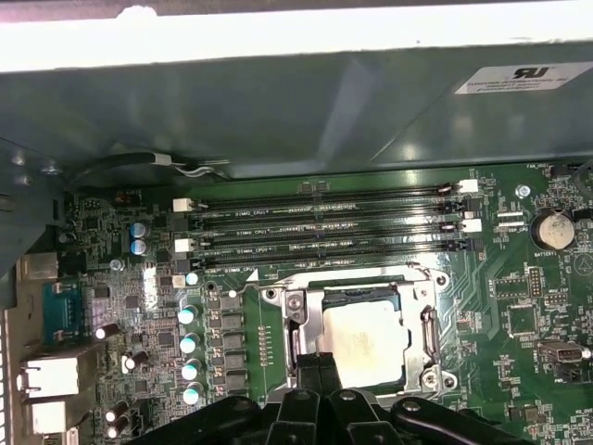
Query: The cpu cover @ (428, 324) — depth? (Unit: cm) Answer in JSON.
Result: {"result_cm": 19.7}
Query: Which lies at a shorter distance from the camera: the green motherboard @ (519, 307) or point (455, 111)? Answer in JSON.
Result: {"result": "point (455, 111)"}
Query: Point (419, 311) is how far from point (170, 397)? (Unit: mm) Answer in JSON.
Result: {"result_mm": 141}
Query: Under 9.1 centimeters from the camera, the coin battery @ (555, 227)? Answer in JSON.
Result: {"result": false}
